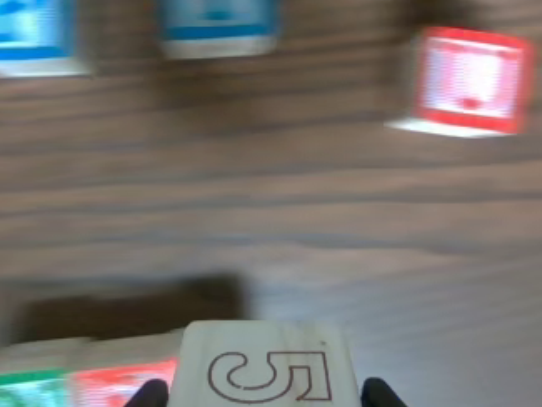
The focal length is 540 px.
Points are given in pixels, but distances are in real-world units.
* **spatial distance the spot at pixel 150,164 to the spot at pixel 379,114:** 8.6 centimeters
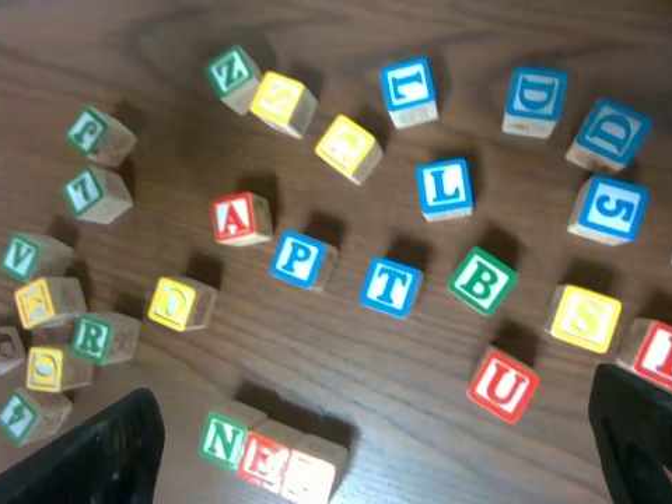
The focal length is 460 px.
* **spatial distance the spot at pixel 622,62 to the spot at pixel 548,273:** 14.1 centimeters
